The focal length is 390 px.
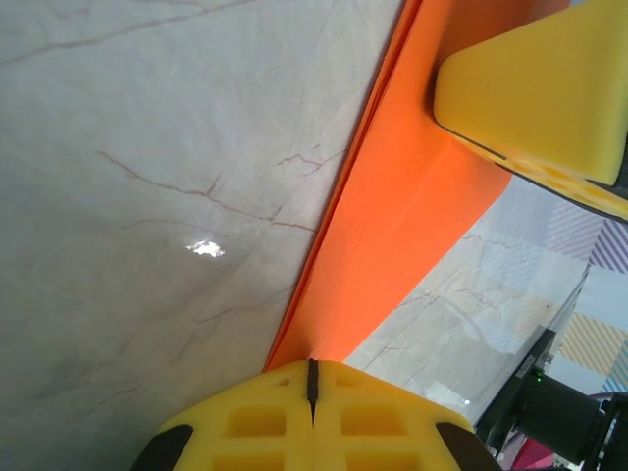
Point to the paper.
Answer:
(412, 196)

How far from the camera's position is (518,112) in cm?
7.7

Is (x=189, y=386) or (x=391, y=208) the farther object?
(x=391, y=208)

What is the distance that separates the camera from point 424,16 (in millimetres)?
80

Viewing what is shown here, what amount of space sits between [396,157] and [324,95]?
29 millimetres

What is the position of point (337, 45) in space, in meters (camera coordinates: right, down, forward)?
(0.005, -0.033, 0.067)

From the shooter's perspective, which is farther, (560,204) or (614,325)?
(614,325)

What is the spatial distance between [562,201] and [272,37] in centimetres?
27.1

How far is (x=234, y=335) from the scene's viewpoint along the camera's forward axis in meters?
0.07

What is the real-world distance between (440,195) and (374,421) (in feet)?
0.22

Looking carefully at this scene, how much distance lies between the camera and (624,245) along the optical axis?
1.786ft

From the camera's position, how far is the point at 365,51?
0.07 m

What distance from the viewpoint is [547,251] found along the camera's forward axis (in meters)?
0.28

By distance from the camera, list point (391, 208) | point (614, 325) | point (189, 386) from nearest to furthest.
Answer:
point (189, 386) → point (391, 208) → point (614, 325)

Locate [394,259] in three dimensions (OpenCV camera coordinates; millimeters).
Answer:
(24, 6, 107)

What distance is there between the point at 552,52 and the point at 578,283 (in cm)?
57.6

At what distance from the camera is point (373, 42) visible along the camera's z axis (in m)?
0.07

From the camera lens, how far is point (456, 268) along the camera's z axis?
14.9cm
